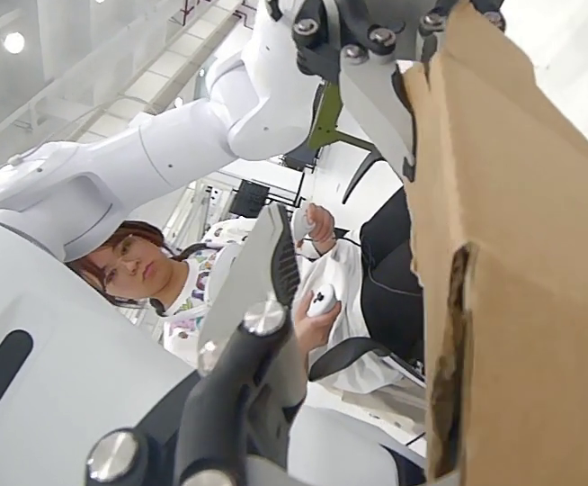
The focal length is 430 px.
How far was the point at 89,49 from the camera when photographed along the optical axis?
18.262 ft

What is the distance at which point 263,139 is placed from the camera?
1.543 ft

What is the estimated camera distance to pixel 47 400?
0.400 meters

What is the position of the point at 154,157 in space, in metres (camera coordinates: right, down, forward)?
(-0.157, -0.099, 0.524)

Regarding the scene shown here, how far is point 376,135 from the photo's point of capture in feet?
0.484

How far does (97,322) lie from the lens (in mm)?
460

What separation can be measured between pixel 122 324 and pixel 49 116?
590.0 centimetres

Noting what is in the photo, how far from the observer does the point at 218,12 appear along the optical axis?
20.668ft

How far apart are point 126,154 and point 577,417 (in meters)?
0.543

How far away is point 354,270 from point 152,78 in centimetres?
615.9

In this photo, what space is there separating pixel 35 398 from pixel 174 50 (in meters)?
6.733

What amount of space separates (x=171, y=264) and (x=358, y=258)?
1.453ft

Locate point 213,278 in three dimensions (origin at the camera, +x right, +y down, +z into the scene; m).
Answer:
(-0.180, 0.074, 1.054)

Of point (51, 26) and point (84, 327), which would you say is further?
point (51, 26)

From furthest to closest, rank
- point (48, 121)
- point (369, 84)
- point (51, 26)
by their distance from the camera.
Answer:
point (48, 121), point (51, 26), point (369, 84)

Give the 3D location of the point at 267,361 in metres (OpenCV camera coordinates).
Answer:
(-0.005, 0.021, 0.083)

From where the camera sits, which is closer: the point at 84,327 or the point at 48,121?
the point at 84,327

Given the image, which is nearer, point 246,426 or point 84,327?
point 246,426

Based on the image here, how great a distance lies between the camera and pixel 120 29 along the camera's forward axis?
19.215 feet

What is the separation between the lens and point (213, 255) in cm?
110.0

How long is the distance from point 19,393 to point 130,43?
21.611ft

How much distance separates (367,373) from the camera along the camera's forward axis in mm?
888

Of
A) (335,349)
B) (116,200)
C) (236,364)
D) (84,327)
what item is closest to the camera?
(236,364)
